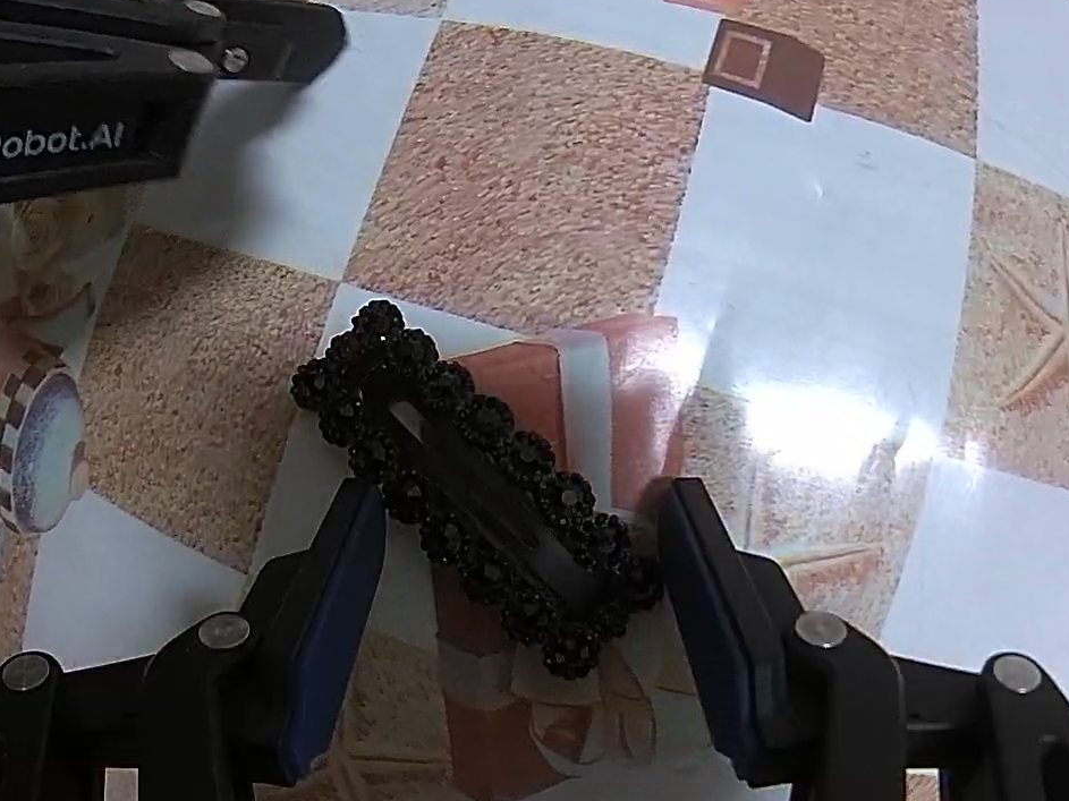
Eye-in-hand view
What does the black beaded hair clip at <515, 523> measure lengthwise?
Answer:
3.1 in
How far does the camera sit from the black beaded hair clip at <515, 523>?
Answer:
4.7 in
